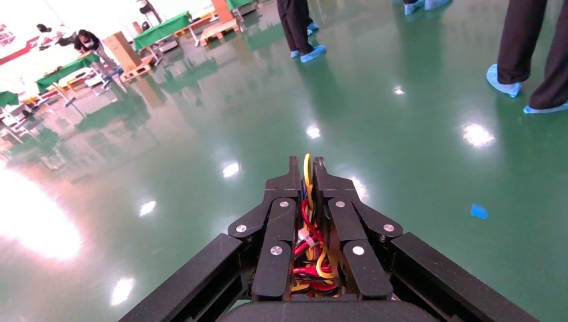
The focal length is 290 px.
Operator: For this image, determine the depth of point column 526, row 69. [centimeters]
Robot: 136.6 centimeters
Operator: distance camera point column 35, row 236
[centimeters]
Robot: 217.3 centimeters
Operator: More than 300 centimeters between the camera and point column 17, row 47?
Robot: yes
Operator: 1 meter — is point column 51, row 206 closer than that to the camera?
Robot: no
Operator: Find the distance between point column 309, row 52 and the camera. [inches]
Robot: 113.8 inches
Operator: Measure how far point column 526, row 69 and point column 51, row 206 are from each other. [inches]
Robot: 134.5 inches
